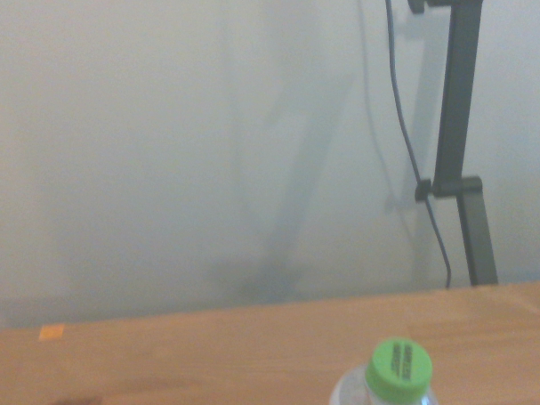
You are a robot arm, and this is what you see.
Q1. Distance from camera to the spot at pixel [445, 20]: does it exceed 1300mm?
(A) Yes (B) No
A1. B

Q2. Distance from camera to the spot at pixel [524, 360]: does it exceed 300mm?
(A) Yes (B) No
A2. A

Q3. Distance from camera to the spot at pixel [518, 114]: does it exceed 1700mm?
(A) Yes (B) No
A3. B

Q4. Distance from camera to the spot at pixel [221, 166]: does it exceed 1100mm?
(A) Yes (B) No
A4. B

